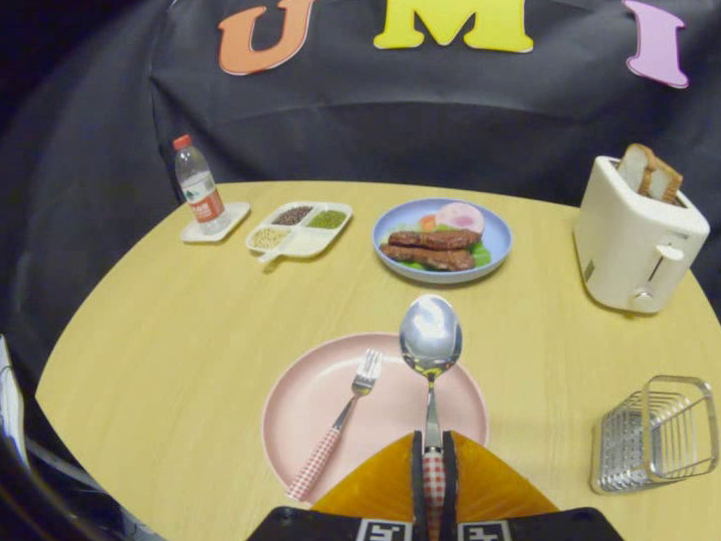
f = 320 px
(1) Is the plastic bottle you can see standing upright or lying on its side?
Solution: Standing upright
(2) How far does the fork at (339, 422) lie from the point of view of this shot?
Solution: Approximately 0.261 m
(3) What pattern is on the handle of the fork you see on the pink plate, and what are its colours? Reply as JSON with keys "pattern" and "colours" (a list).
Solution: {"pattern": "checked", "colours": ["red", "white"]}
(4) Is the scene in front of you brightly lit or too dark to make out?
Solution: Brightly lit
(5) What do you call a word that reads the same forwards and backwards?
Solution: A palindrome
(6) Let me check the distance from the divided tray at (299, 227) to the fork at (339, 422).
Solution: Approximately 0.361 m
